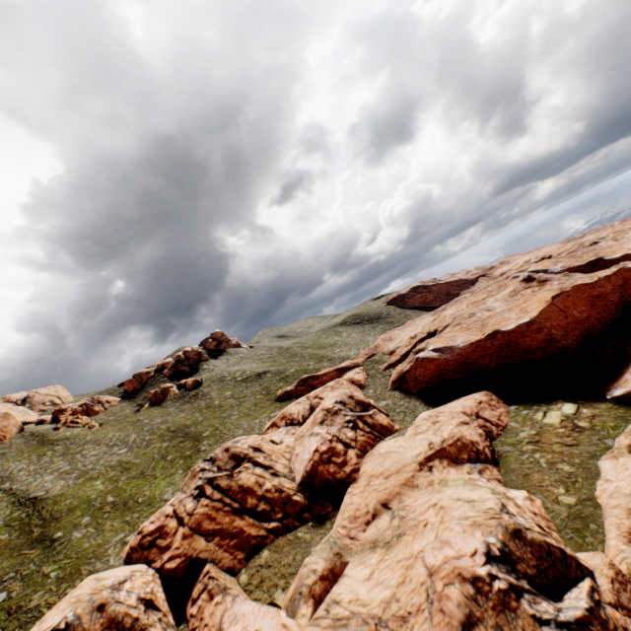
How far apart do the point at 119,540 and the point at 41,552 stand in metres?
8.81

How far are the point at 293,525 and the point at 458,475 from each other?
53.5 feet

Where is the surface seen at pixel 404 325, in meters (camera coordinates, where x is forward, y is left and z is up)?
(75.44, -21.33, -2.48)

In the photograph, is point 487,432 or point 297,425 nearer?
point 487,432

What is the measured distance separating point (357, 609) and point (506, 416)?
88.2ft

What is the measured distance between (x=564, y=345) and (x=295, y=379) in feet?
151

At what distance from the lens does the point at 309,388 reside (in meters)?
60.0

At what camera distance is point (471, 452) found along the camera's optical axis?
100.0 ft

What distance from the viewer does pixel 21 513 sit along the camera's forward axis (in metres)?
41.3

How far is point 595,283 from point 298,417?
4644 cm

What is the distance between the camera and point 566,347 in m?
43.8

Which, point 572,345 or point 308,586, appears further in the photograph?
point 572,345

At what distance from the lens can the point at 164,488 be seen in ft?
137

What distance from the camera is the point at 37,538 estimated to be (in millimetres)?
37000

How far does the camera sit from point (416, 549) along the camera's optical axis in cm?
2106

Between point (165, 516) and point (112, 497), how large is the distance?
1671 centimetres

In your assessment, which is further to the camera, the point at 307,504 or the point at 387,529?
the point at 307,504

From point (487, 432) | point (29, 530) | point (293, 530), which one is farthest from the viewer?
point (29, 530)

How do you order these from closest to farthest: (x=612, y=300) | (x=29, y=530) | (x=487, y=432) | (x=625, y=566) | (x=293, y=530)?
(x=625, y=566) → (x=293, y=530) → (x=487, y=432) → (x=29, y=530) → (x=612, y=300)

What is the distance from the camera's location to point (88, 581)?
25375mm

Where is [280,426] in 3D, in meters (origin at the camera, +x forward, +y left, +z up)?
(47.78, 5.30, -16.80)

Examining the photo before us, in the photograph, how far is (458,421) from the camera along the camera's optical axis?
3400 cm

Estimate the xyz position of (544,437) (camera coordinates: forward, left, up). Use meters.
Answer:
(32.47, -23.59, -12.53)
